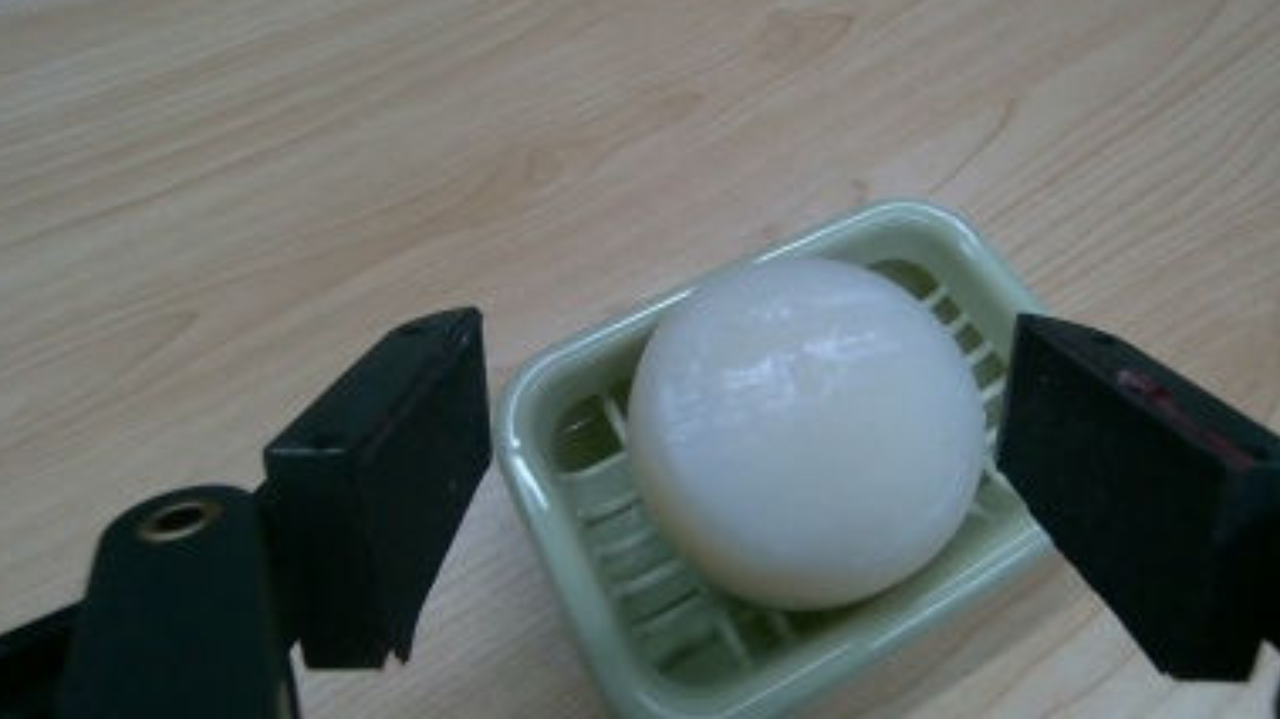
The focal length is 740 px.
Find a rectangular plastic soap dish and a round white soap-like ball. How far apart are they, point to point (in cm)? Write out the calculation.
Rectangular plastic soap dish: pixel (694, 653), depth: about 14.0 cm
Round white soap-like ball: pixel (808, 420), depth: about 12.9 cm
Offset across the image: about 5.0 cm
Depth offset = 14.0 - 12.9 = 1.1 cm
Distance = sqrt(offset across the image^2 + depth offset^2) = sqrt(5.0^2 + 1.1^2) = 5.1 cm
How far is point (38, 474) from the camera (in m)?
0.177
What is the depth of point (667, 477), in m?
0.129
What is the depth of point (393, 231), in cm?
21.3
